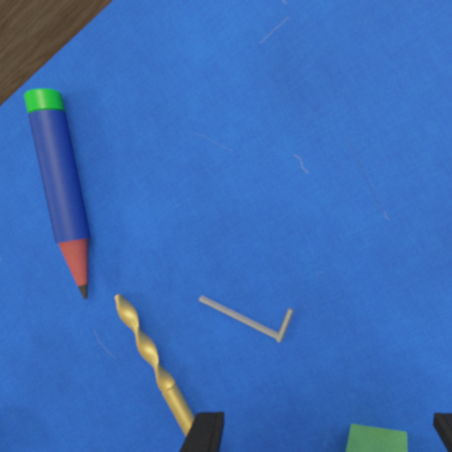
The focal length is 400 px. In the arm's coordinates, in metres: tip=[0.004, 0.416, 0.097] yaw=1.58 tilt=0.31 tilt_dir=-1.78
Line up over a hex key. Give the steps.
Hex key: at (250, 322)
Spot straight below the gripper: (357, 320)
Gap right in the image ≈ -0.052 m
Gap up in the image ≈ -0.007 m
Image right, in the arm's axes = (cos(yaw), sin(yaw)) = (cos(1.58), sin(1.58)) = (-0.009, 1.000)
Image up, in the arm's axes = (-sin(yaw), cos(yaw)) = (-1.000, -0.009)
Move = gap right · image right + gap up · image up = -0.052 · (-0.009, 1.000) + (-0.007) · (-1.000, -0.009) = (0.007, -0.052) m
Target = tip + move = (0.004, 0.416) + (0.007, -0.052) = (0.011, 0.364) m
Distance to move = √(0.007² + (-0.052)²) = 0.052 m
Lined up to begin with (within 0.02 m)? 0.052 ≥ 0.02, so no
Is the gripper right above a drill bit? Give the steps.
Drill bit: at (153, 360)
Spot straight below the gripper: (357, 320)
Gap right in the image ≈ -0.106 m
Gap up in the image ≈ -0.032 m
Image right, in the arm's axes = (cos(yaw), sin(yaw)) = (cos(1.58), sin(1.58)) = (-0.009, 1.000)
Image up, in the arm's axes = (-sin(yaw), cos(yaw)) = (-1.000, -0.009)
Move = gap right · image right + gap up · image up = -0.106 · (-0.009, 1.000) + (-0.032) · (-1.000, -0.009) = (0.033, -0.106) m
Target = tip + move = (0.004, 0.416) + (0.033, -0.106) = (0.037, 0.310) m
Distance to move = √(0.033² + (-0.106)²) = 0.111 m
Lined up (within 0.02 m)? 0.111 ≥ 0.02, so no
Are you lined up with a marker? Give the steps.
Marker: at (60, 180)
Spot straight below the gripper: (357, 320)
Gap right in the image ≈ -0.152 m
Gap up in the image ≈ 0.063 m
Image right, in the arm's axes = (cos(yaw), sin(yaw)) = (cos(1.58), sin(1.58)) = (-0.009, 1.000)
Image up, in the arm's axes = (-sin(yaw), cos(yaw)) = (-1.000, -0.009)
Move = gap right · image right + gap up · image up = -0.152 · (-0.009, 1.000) + 0.063 · (-1.000, -0.009) = (-0.062, -0.153) m
Target = tip + move = (0.004, 0.416) + (-0.062, -0.153) = (-0.058, 0.263) m
Distance to move = √((-0.062)² + (-0.153)²) = 0.165 m
Lined up (within 0.02 m)? 0.165 ≥ 0.02, so no
